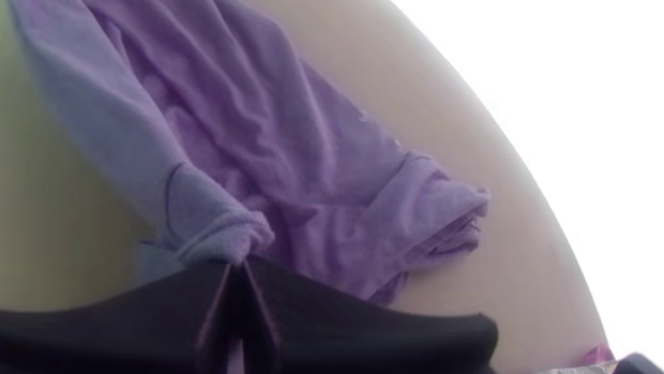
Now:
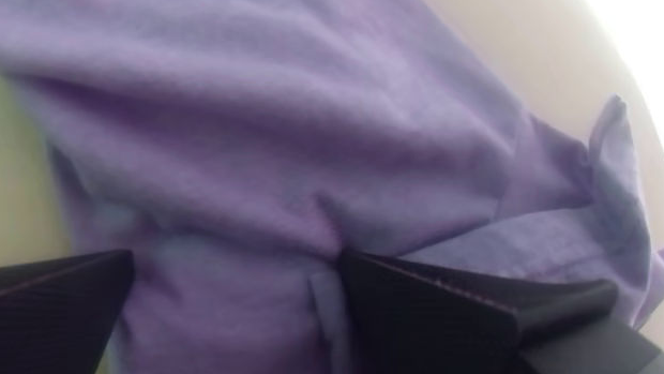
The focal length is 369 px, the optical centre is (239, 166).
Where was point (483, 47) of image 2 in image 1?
[361, 106]
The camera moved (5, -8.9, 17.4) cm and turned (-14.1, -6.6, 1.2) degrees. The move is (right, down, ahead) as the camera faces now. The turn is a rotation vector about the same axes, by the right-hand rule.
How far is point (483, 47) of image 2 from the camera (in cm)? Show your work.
Match in image 1: (361, 106)
Lens distortion: too large to triangulate
Estimated depth ≈ 12.2 cm
